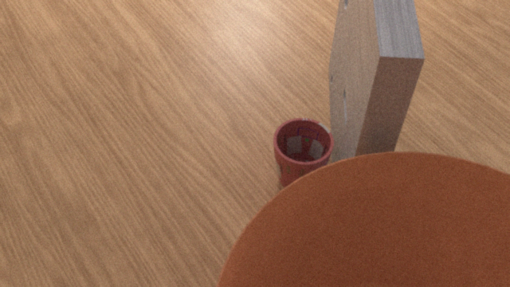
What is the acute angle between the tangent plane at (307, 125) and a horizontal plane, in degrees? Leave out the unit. 85
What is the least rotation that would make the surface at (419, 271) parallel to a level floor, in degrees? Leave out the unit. 64
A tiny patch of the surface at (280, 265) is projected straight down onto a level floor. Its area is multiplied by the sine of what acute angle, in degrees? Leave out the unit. 15
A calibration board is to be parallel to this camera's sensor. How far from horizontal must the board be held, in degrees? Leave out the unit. 39
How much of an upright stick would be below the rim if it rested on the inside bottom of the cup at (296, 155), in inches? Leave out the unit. 1.9
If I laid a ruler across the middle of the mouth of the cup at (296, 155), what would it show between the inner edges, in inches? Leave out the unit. 1.8
